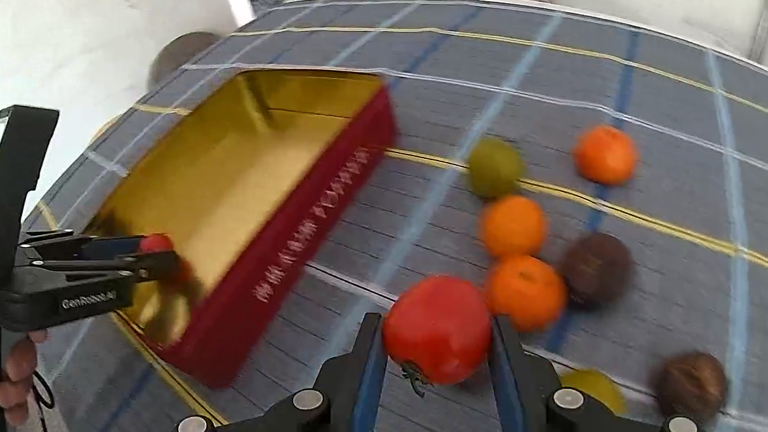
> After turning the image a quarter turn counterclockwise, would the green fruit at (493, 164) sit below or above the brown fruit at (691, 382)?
Below.
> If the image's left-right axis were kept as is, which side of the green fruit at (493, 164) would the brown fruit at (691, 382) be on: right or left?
Right.
